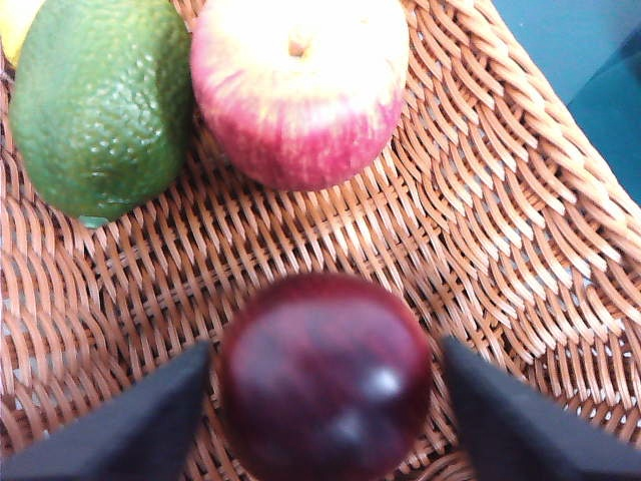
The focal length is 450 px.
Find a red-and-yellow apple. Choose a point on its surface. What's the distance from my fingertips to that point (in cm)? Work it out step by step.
Where the fingertips would meet: pixel (331, 350), depth ≈ 12.3 cm
Red-and-yellow apple: pixel (301, 90), depth ≈ 12.6 cm
Ahead = object depth − fingertip depth = 12.6 − 12.3 = 0.3 cm
Right of the fingertips ≈ -0.8 cm
Down from the fingertips ≈ -7.1 cm
Straight-line distance = √(ahead² + right² + down²) = √(0.3² + (-0.8)² + (-7.1)²) = 7.2 cm
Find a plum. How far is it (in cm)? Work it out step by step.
Position in the image: (326, 385)
Edge pixels: (218, 376), (431, 376)
Size in pixels = 431 − 218 = 213 px
Physical size ≈ 5.5 cm
Depth = focal length × physical size ÷ size in pixels = 450 × 5.5 ÷ 213 = 11.6 cm
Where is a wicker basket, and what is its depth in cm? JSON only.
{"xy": [501, 252], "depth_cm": 16.3}
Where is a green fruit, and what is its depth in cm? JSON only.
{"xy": [101, 105], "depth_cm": 13.7}
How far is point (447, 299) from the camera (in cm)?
17.7
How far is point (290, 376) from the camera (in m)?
0.109
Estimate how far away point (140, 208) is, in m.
0.181
